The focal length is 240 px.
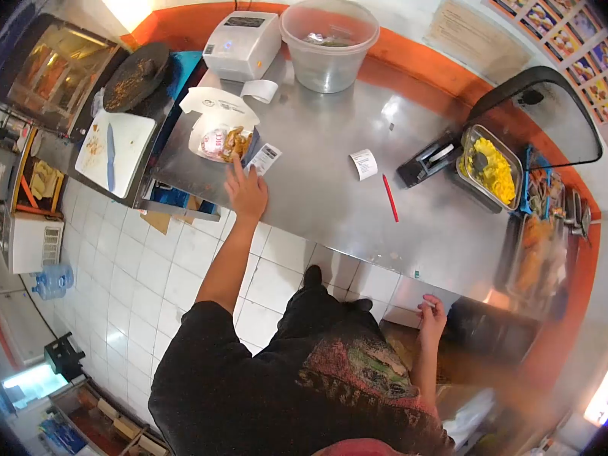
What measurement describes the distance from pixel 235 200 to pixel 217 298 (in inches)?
9.74

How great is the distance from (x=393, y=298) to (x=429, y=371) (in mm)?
1102

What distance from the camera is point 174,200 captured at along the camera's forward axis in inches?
38.83

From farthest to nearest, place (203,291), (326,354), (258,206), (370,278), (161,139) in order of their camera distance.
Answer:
1. (370,278)
2. (161,139)
3. (258,206)
4. (203,291)
5. (326,354)

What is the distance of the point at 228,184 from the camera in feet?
1.876

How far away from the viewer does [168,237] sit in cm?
147.2

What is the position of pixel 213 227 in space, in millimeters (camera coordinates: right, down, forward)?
(-593, -3, 1458)

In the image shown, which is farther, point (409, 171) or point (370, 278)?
point (370, 278)

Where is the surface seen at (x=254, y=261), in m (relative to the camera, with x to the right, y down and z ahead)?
(-0.314, 0.212, 1.460)

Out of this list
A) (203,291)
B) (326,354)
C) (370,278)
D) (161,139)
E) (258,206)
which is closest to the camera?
(326,354)

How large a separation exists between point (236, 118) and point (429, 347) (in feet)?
2.629

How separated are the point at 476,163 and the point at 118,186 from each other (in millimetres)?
1274

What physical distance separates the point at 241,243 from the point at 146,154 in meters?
0.504

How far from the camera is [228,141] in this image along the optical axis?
23.75 inches

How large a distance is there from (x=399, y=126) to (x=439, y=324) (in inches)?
39.21

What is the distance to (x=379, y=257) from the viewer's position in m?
0.635

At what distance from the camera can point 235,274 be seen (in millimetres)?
497

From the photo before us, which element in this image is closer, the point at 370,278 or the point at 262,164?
the point at 262,164

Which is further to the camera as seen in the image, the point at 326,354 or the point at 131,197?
the point at 131,197

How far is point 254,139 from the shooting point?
2.083ft

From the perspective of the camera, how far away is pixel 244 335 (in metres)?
1.471

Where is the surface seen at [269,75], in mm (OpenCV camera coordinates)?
(-122, -525, 679)

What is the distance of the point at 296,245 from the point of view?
1513mm
